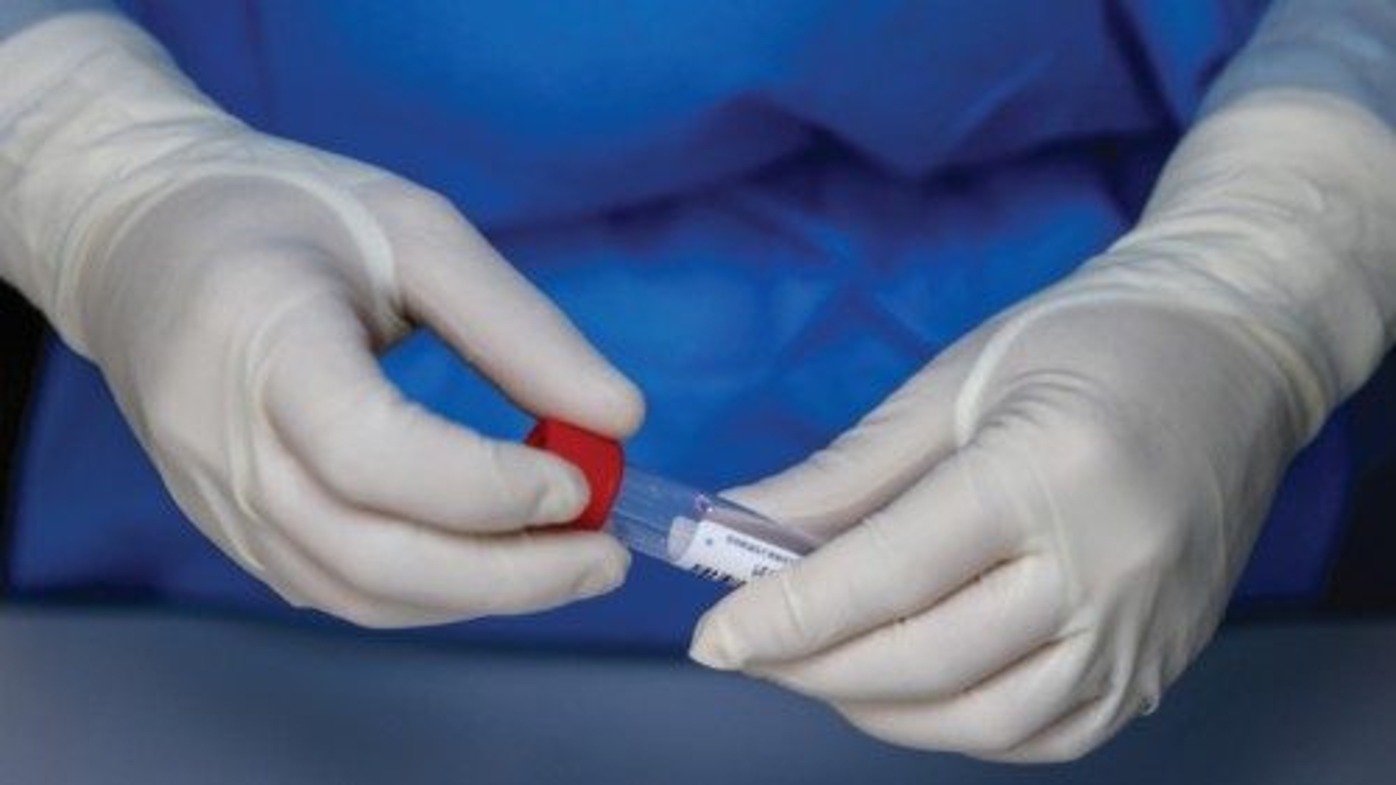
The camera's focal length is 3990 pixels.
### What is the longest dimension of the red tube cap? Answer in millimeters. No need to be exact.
23 mm

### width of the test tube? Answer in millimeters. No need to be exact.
17 mm

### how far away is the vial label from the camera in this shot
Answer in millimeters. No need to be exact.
898 mm

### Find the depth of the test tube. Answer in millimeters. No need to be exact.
894 mm

